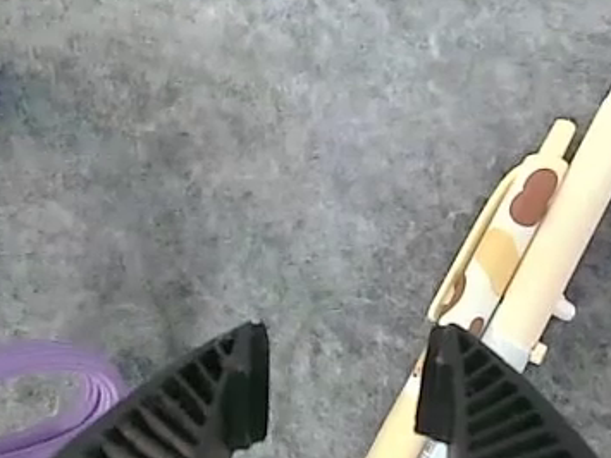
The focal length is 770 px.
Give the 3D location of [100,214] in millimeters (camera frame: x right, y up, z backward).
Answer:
(-55, 4, -213)

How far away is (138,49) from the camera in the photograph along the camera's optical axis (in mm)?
219

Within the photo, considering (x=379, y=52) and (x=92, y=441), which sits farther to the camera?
(x=379, y=52)

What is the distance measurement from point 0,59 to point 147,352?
95mm

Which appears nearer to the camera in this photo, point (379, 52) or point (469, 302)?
point (469, 302)

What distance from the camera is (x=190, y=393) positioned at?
112mm

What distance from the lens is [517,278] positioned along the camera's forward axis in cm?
18.1

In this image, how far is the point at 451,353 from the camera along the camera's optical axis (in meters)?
0.12

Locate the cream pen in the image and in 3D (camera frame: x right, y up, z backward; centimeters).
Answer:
[553,276], at (5.7, -1.1, -17.8)

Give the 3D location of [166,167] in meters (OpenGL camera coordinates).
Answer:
(-0.038, 0.017, -0.212)

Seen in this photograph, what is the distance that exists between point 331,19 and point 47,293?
0.11m

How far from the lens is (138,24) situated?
22.0 centimetres

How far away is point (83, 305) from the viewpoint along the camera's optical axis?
0.687 ft

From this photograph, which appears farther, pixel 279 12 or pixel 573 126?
pixel 279 12

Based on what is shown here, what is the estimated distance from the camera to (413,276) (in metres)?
0.19

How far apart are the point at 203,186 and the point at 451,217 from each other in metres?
0.07

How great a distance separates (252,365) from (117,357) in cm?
9.5

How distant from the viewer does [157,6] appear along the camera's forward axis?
22.0cm
